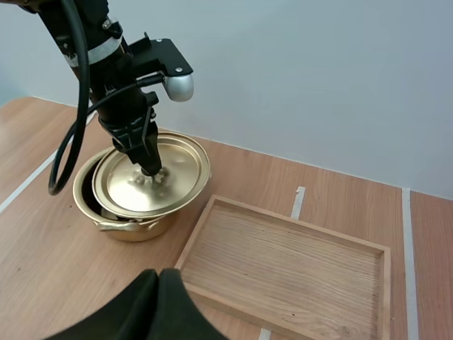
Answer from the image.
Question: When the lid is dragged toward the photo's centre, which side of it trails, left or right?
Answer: Left

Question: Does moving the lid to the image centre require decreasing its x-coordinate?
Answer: No

